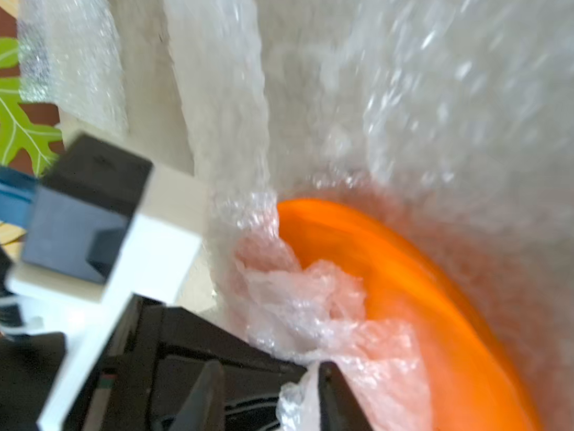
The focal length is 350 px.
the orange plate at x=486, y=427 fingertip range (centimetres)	7
